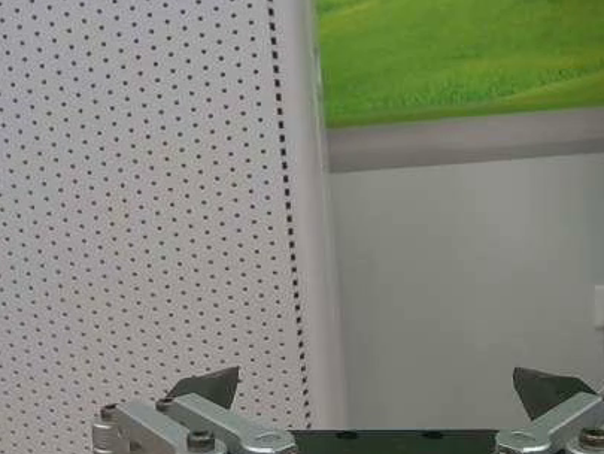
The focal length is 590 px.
1. Estimate the real-world distance between pixel 160,205 and pixel 400,333. [millimetres] Format: JSON
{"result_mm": 670}
2. how much deeper in the frame is pixel 516,339 than pixel 303,274
[millimetres] Format: JSON
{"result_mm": 492}
3. Which of pixel 333,50 and pixel 160,205 is the camera farther from? Format: JSON
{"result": "pixel 333,50"}
4. Taking depth into account, what's the distance between pixel 303,274 and pixel 272,371, in millimetres? Format: JSON
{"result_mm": 113}
